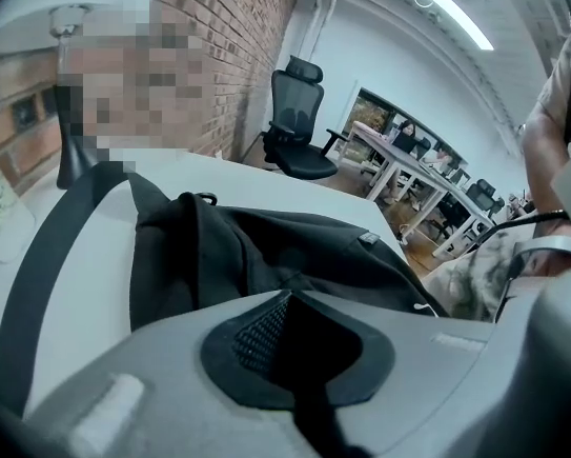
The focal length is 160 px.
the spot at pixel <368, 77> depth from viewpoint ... 1.66 m
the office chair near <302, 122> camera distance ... 1.16 m
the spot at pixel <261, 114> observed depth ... 1.89 m
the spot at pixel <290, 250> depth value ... 0.13 m
